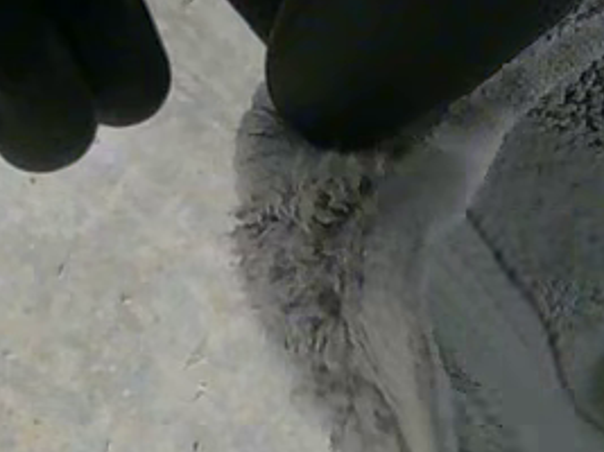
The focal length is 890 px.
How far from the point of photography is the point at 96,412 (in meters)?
0.644

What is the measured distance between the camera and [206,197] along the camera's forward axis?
2.216 ft

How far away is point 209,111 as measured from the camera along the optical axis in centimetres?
68.0

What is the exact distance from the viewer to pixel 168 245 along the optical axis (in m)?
0.665

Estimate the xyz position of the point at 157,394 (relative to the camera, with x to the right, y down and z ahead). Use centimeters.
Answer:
(-10.8, 12.5, 65.7)

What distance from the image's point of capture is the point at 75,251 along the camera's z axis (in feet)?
2.116

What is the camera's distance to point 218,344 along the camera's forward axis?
2.205 feet

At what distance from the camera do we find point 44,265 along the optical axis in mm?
638

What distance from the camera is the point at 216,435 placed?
0.668m

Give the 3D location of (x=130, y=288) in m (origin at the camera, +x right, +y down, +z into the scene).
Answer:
(-0.128, 0.047, 0.655)

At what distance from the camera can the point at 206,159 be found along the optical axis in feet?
2.222
